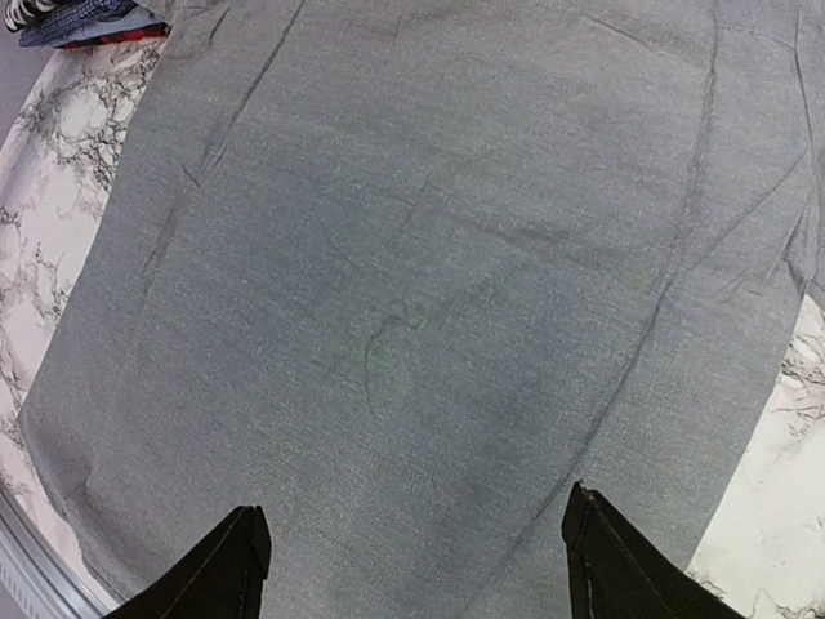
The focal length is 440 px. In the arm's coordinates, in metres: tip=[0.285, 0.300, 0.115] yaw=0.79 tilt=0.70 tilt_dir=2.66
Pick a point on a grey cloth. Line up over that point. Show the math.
Grey cloth: pixel (440, 261)
Spot straight below the gripper: (459, 467)
Gap right in the image ≈ -0.007 m
Gap up in the image ≈ 0.095 m
Image right, in the arm's axes = (cos(yaw), sin(yaw)) = (cos(0.79), sin(0.79)) = (0.704, 0.710)
Image up, in the arm's axes = (-sin(yaw), cos(yaw)) = (-0.710, 0.704)
Move = gap right × image right + gap up × image up = -0.007 × (0.704, 0.710) + 0.095 × (-0.710, 0.704) = (-0.072, 0.062) m
Target = tip + move = (0.285, 0.300) + (-0.072, 0.062) = (0.213, 0.362) m
Length of the move = √((-0.072)² + 0.062²) = 0.095 m
Already lined up (within 0.02 m)? 0.095 ≥ 0.02, so no
